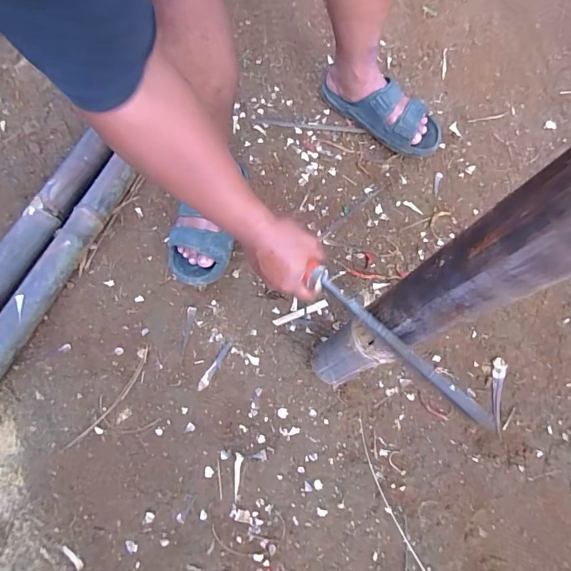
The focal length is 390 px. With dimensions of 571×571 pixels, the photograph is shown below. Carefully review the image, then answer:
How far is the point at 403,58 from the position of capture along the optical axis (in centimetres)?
92.8

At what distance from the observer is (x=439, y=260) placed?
36.2cm

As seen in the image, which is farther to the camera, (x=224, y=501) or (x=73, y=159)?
(x=73, y=159)

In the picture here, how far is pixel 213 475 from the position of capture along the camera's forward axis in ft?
2.15

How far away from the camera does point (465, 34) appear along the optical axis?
37.37 inches

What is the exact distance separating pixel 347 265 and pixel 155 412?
0.45 m

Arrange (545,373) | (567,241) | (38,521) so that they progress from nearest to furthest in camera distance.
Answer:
(567,241), (38,521), (545,373)

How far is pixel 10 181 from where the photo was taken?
79.3 centimetres

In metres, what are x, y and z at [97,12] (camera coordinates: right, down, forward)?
(-0.118, -0.171, 0.246)

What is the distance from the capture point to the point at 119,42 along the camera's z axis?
0.884 feet

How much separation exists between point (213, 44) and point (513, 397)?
2.421 ft

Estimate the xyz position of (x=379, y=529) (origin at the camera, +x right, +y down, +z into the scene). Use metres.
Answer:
(0.149, 0.387, 0.624)

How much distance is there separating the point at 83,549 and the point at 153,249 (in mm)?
517

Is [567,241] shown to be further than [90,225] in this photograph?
No

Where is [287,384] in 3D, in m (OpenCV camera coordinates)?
(0.003, 0.174, 0.691)

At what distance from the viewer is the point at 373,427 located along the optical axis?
0.68 metres

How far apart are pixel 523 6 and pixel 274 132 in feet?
2.36

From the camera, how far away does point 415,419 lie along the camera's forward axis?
2.261 ft

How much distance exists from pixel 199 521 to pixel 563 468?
24.08 inches

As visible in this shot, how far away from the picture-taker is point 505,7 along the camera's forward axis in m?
0.97

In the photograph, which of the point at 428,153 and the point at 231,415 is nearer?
the point at 231,415

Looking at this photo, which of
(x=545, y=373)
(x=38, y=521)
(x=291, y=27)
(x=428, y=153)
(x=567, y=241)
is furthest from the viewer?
(x=291, y=27)

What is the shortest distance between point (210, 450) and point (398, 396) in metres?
0.34
